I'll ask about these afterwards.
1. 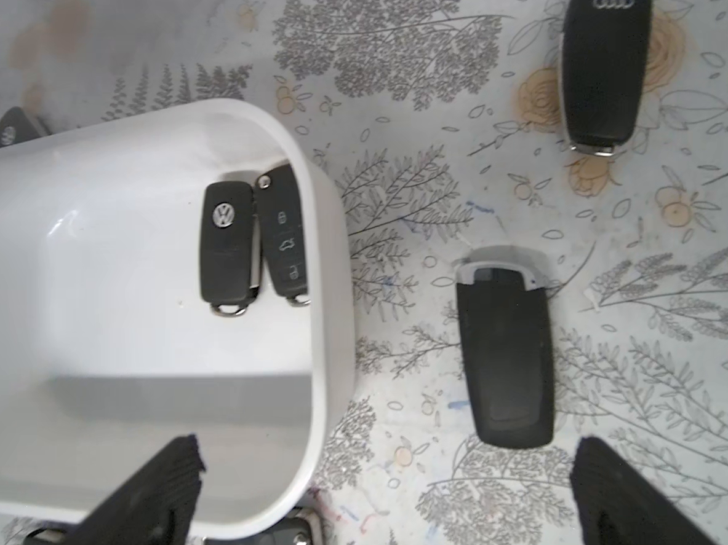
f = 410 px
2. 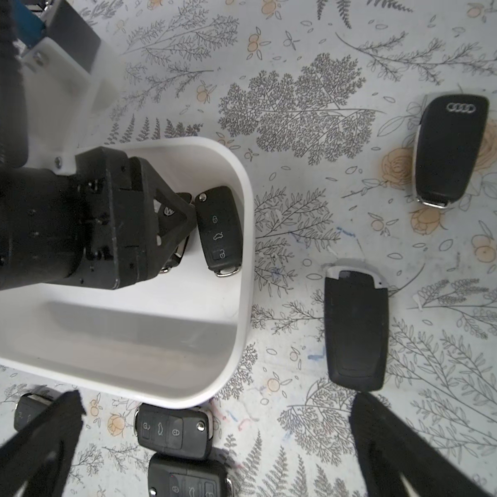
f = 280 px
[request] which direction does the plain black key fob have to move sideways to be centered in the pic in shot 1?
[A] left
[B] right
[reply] A
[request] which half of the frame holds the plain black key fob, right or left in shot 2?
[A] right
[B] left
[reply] A
